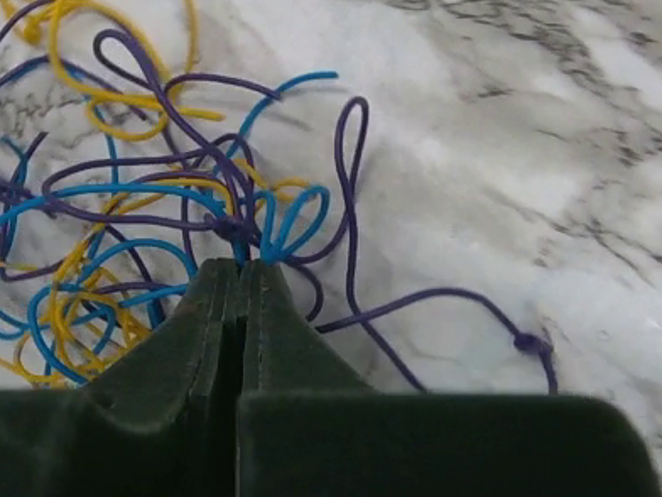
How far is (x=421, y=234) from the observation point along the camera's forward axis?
0.170 m

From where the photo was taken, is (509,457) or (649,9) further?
(649,9)

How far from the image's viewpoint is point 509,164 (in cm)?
16.7

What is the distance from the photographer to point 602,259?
0.161 meters

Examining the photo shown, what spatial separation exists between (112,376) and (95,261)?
0.364 ft

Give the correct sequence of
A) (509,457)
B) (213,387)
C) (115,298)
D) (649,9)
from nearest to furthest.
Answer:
1. (509,457)
2. (213,387)
3. (649,9)
4. (115,298)

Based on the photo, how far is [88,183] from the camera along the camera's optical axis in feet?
0.632

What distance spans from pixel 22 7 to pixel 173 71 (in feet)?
0.197

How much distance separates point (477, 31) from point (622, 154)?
4.7 cm

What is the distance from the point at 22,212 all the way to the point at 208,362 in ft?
0.439

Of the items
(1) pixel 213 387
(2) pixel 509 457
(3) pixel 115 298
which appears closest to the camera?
(2) pixel 509 457

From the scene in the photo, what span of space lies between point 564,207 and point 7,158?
0.163 meters

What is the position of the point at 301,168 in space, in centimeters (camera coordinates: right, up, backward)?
(-0.8, 2.2, -17.9)

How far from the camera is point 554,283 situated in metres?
0.163

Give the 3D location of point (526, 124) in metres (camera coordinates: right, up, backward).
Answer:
(0.048, 0.031, -0.167)

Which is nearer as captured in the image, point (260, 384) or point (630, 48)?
point (260, 384)

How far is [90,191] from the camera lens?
7.28 inches

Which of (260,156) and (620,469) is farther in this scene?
(260,156)

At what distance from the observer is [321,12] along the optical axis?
0.594ft

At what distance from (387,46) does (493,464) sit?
156mm

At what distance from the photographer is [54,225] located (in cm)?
19.4

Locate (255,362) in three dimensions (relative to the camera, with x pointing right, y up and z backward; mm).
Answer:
(-10, -15, -88)

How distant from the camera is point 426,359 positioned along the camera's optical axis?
168mm
